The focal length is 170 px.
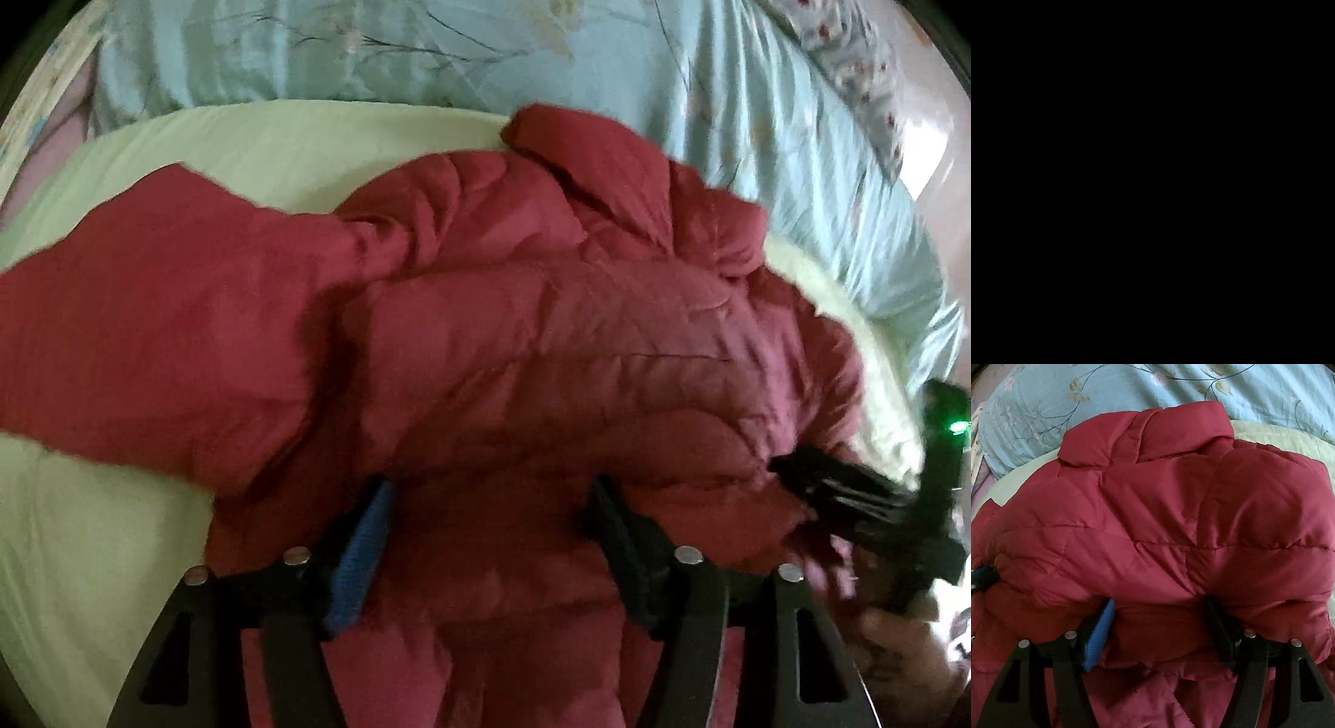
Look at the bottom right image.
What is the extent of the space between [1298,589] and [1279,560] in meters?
0.021

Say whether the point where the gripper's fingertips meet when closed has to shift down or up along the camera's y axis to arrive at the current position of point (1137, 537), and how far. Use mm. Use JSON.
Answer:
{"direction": "up", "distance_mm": 49}

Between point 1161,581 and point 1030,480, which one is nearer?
point 1161,581

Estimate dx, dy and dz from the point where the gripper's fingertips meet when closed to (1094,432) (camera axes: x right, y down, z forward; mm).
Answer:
(-89, -206, 72)

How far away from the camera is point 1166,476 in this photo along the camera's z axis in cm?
11.2

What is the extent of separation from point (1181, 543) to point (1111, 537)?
0.046 m

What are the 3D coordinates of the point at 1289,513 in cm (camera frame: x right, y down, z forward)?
(7.6, -2.0, 7.3)

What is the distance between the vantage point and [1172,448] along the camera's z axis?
16.7cm

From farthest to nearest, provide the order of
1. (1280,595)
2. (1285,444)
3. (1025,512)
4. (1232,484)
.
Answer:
(1285,444)
(1025,512)
(1232,484)
(1280,595)

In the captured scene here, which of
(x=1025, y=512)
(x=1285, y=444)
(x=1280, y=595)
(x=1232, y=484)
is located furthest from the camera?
(x=1285, y=444)

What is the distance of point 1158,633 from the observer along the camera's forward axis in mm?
93

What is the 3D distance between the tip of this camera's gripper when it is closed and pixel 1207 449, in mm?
168

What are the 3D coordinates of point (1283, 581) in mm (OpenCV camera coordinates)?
(71, 18, 73)

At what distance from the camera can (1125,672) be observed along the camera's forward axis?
0.264 feet

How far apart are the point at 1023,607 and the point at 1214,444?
251mm

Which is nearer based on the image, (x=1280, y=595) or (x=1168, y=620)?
(x=1280, y=595)

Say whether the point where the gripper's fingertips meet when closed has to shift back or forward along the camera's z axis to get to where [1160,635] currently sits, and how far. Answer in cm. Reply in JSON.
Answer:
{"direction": "back", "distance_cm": 3.5}

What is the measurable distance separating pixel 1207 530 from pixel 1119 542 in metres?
0.056

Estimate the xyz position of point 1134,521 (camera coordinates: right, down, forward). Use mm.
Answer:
(-12, -16, 112)

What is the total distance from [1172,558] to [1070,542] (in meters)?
0.070

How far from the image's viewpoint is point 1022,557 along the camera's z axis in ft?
0.364

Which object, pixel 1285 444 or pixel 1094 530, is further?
pixel 1285 444

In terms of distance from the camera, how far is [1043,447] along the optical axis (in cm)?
33.1

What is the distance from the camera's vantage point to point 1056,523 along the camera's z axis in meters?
0.112

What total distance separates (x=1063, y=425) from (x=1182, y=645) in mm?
429

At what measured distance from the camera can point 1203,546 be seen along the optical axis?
3.88 inches

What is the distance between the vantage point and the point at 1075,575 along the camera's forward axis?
0.361ft
